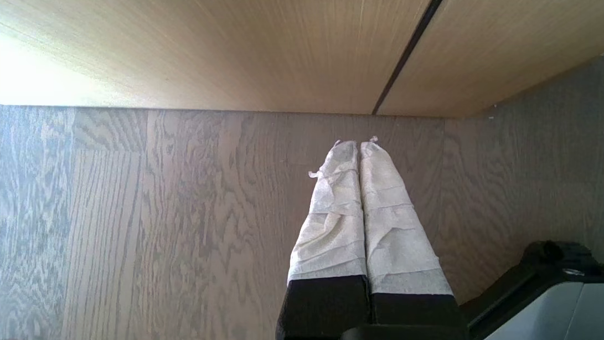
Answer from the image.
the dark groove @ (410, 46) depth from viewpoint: 11.5in
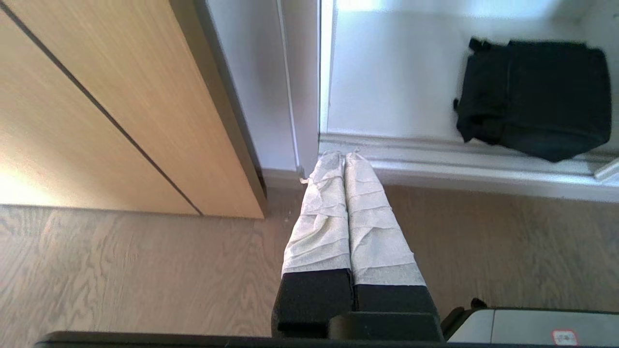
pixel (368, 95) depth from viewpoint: 32.9in
